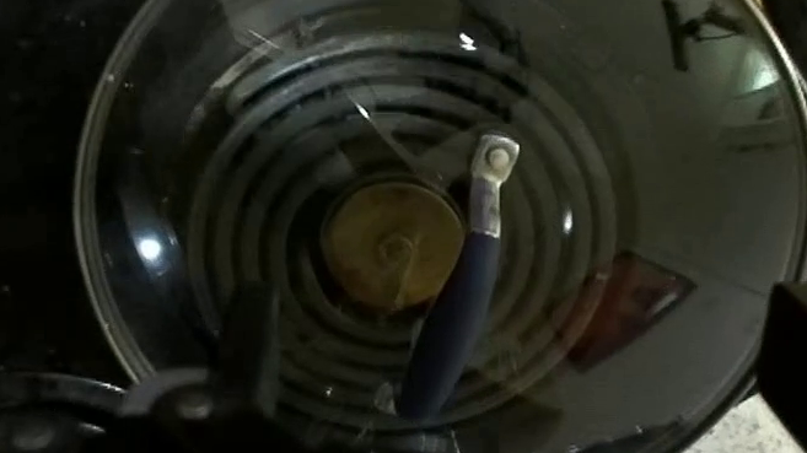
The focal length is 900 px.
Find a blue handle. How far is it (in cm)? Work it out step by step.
Position in the image: (451, 328)
Opposite edges: (411, 420), (492, 236)
Span in the image = √((492 − 411)² + (420 − 236)²) = 201 px
Physical span ≈ 7.2 cm
Distance from the camera = focal length × physical span / span in the image = 900 × 7.2 / 201 = 32.2 cm
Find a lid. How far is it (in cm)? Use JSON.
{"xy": [445, 183], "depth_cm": 37.9}
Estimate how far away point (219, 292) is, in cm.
39.7
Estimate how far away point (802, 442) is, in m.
0.147
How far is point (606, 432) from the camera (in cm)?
43.8
